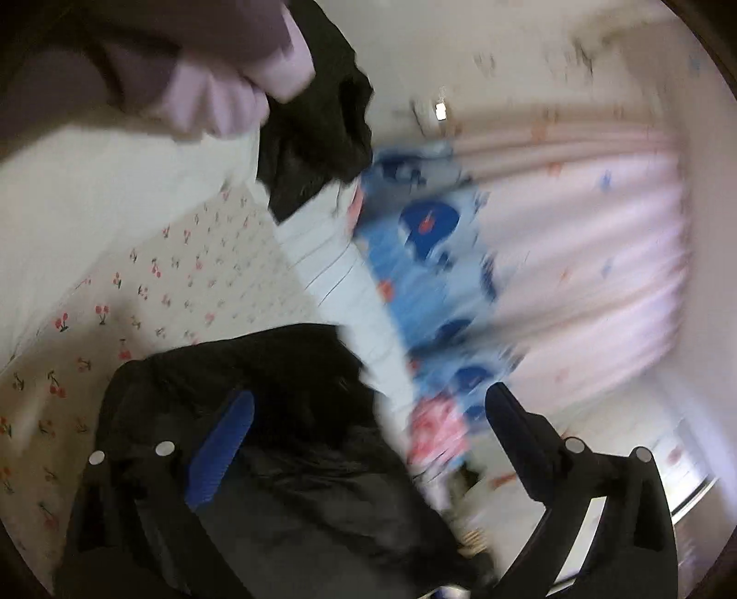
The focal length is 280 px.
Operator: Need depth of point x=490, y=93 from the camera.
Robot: 87.1 centimeters
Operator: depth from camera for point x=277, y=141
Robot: 43.5 centimeters
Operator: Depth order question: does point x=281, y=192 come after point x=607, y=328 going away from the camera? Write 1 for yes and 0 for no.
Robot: 0
